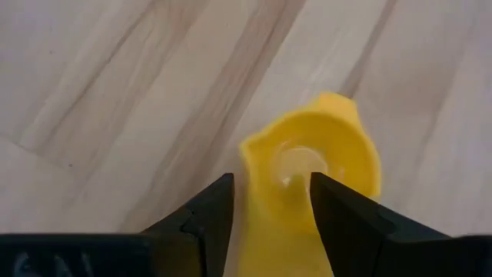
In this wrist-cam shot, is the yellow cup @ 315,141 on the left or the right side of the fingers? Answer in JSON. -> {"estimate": "right"}
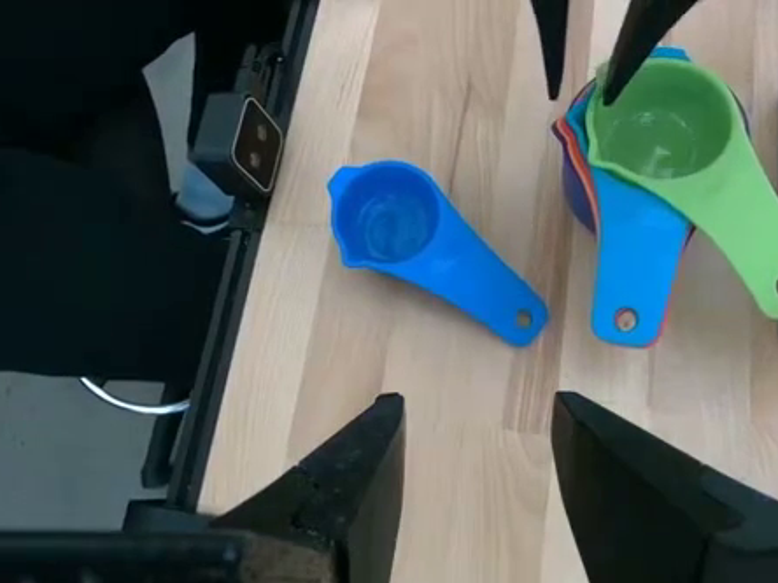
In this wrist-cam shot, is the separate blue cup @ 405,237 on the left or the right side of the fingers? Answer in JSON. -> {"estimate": "left"}
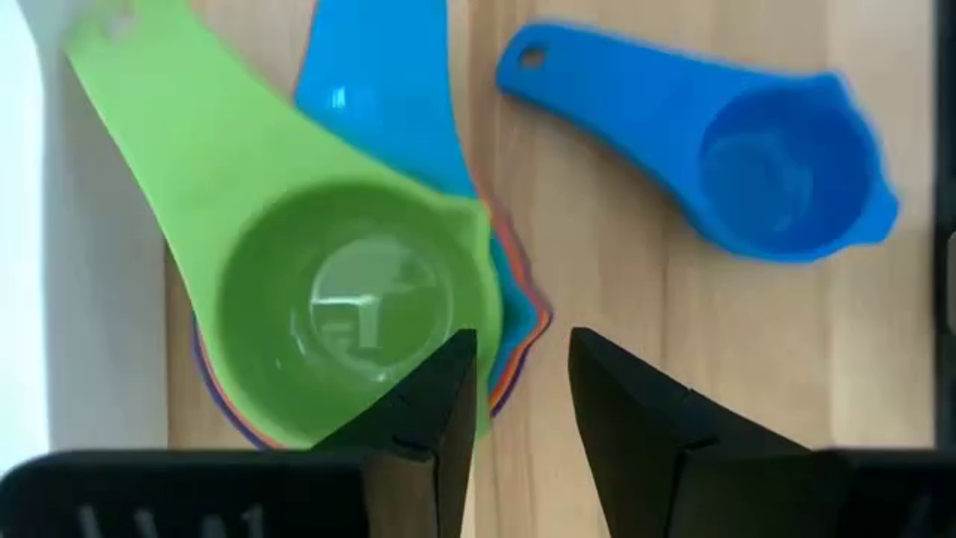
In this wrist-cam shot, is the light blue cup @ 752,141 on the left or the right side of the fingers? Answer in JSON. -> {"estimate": "right"}
